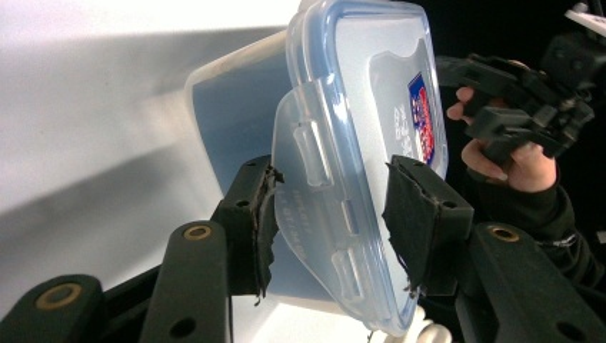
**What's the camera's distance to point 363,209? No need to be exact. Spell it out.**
four inches

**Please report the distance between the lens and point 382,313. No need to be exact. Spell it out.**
four inches

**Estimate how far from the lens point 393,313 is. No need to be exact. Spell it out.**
four inches

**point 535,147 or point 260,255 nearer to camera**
point 260,255

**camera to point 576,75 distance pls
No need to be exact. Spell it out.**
ten inches

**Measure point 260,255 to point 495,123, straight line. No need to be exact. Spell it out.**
eight inches

